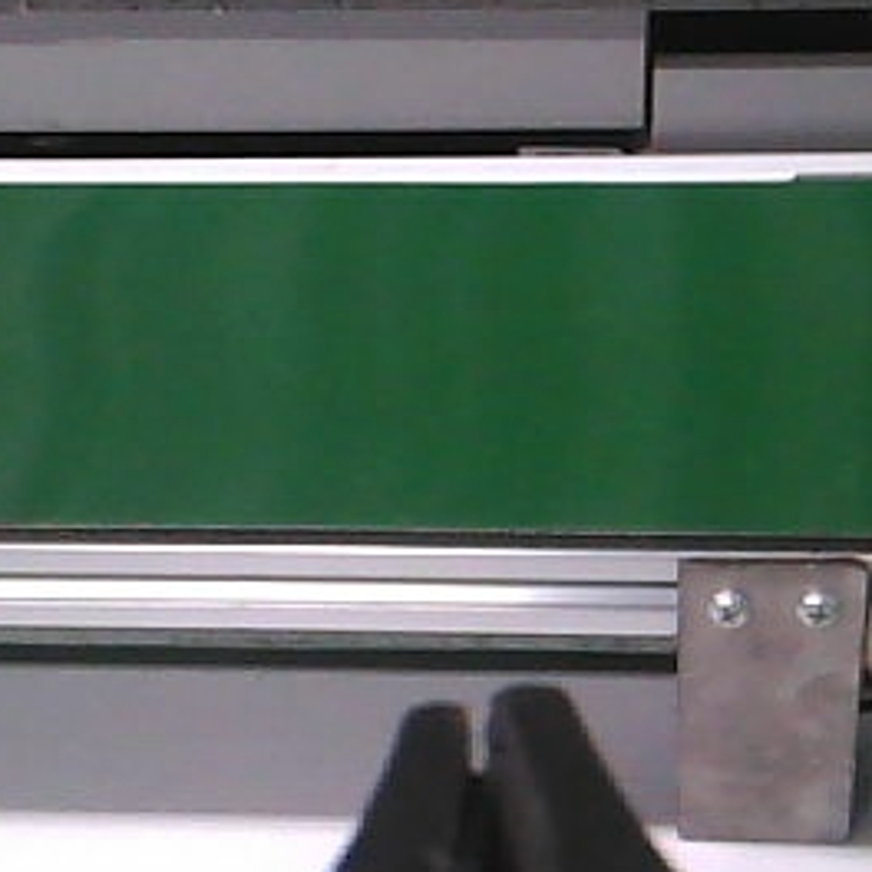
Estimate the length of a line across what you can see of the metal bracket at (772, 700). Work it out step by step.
Physical size ≈ 3.2 cm
Opposite edges: (682, 700), (857, 700)
Size in pixels = 857 - 682 = 175 px
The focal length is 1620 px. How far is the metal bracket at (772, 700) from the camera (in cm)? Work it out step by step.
Depth = focal length · physical size / size in pixels = 1620 · 3.2 / 175 = 29.6 cm
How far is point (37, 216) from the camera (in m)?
0.411
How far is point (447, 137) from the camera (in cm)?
61.3
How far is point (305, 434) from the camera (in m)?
0.325
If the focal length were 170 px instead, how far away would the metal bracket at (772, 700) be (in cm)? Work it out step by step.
Depth = focal length · physical size / size in pixels = 170 · 3.2 / 175 = 3.1 cm
